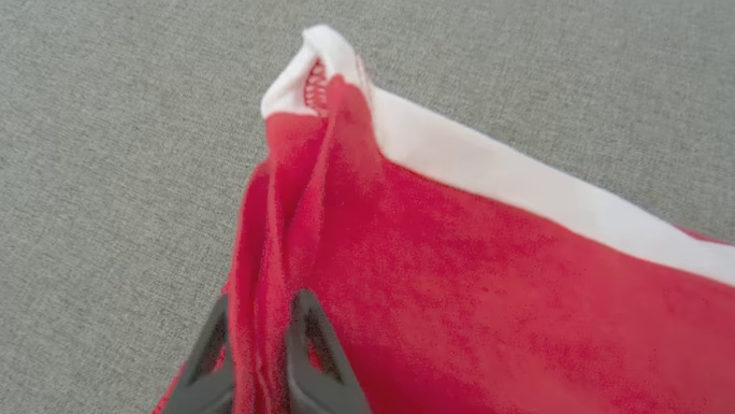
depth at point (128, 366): 15.7 centimetres
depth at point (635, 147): 19.1 centimetres
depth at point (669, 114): 19.8 centimetres
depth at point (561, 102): 20.1 centimetres
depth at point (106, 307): 16.6 centimetres
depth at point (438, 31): 22.0 centimetres
